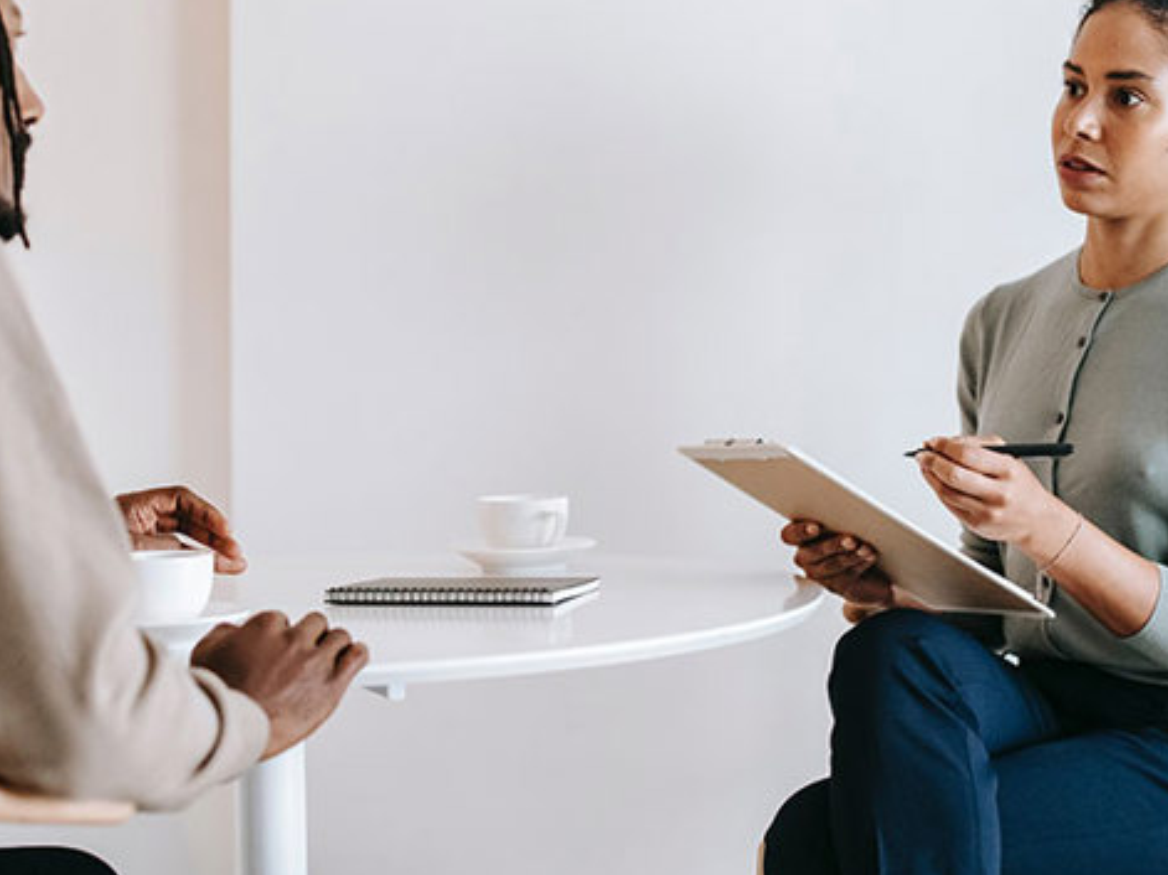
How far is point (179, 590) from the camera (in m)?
1.32
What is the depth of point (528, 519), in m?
1.72
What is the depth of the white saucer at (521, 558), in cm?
171.9
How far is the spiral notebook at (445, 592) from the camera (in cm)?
152.9
